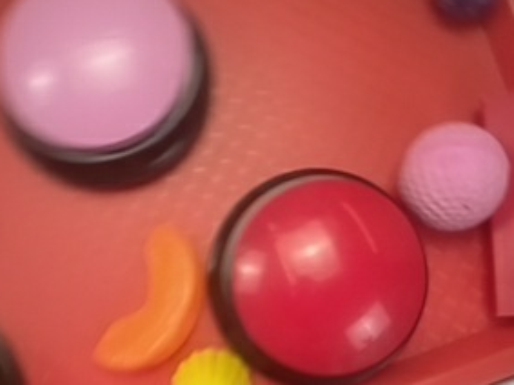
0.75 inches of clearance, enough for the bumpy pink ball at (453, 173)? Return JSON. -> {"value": false}
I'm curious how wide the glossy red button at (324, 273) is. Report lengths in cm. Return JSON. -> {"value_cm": 7.9}
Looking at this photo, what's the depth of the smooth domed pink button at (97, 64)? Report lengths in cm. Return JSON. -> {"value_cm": 21.6}
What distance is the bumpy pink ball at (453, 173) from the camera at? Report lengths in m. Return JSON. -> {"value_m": 0.218}
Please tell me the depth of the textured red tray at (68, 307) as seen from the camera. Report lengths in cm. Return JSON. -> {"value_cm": 24.4}
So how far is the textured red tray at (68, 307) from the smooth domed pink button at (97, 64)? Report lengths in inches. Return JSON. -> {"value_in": 3.8}
